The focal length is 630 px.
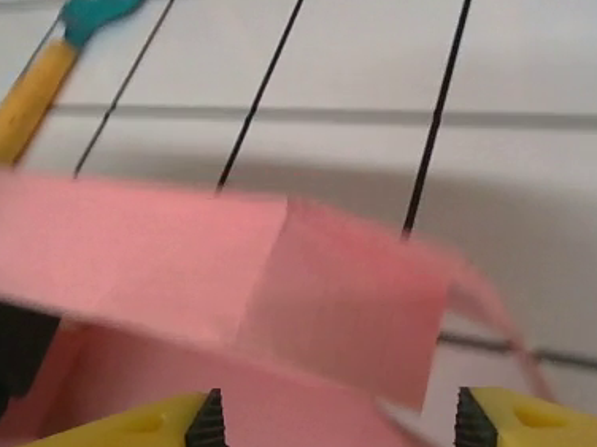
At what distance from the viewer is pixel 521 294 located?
22.7 cm

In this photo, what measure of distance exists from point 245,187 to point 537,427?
23.8cm

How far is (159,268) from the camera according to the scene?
16.1 centimetres

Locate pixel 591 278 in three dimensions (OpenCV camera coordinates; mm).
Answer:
(105, 19, 220)

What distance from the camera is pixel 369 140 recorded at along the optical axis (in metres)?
0.289

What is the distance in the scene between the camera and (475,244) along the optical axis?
0.799 feet

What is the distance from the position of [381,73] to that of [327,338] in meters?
0.190

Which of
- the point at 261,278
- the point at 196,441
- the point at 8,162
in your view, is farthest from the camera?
the point at 8,162

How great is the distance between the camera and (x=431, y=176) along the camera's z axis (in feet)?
0.876

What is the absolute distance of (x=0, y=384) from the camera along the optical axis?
230 millimetres

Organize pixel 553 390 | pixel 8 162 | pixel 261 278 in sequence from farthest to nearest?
pixel 8 162
pixel 553 390
pixel 261 278

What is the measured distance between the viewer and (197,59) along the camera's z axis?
0.368 metres

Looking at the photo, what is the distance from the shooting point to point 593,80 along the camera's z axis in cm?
25.9

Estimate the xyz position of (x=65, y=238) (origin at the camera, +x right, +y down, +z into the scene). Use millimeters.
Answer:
(-65, 4, 179)

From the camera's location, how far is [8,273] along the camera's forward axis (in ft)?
0.598

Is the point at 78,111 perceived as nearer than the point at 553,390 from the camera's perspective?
No

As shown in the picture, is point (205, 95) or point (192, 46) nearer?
point (205, 95)

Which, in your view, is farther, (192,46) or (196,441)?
(192,46)

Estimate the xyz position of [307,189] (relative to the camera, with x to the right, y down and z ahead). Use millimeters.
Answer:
(4, -16, 289)

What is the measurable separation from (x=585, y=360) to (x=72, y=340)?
0.710ft

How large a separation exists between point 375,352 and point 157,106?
250 millimetres

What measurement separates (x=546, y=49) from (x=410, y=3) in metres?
0.081

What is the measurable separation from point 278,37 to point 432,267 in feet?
0.748
